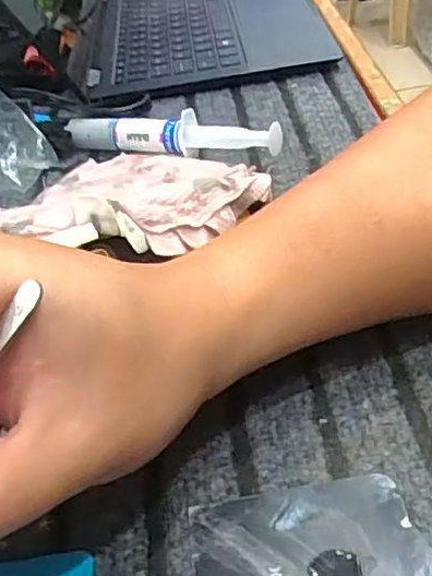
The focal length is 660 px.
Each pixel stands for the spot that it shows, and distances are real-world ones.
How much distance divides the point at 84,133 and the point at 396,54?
240.1cm

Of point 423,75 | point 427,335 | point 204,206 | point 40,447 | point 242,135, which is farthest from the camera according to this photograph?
point 423,75

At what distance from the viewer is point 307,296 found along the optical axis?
24.3 cm

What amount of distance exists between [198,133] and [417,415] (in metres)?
0.23

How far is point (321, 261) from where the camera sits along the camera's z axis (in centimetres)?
24.6

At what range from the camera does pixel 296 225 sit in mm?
255

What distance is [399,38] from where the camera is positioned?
2666 millimetres

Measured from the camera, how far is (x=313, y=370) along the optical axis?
0.29m

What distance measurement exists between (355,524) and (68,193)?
27.0cm

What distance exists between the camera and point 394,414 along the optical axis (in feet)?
0.86

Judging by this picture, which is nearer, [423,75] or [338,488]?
[338,488]

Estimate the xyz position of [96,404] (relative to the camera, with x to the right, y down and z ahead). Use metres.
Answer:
(-0.035, 0.034, 0.197)

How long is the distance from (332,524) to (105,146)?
1.031 ft

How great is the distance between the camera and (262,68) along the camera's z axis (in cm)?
51.4

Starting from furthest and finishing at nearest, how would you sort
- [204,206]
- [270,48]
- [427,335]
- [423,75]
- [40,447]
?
[423,75]
[270,48]
[204,206]
[427,335]
[40,447]

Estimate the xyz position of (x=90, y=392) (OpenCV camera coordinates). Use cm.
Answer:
(-3.7, 3.1, 19.6)

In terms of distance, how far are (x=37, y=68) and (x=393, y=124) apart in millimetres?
352

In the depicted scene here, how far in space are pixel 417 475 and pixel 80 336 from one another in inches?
5.32

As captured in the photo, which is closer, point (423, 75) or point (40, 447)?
point (40, 447)

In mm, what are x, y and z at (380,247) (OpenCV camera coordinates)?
(63, -16, 251)

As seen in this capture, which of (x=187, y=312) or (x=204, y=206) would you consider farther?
(x=204, y=206)

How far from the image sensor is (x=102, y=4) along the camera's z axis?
696 mm

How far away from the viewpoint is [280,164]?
419 mm
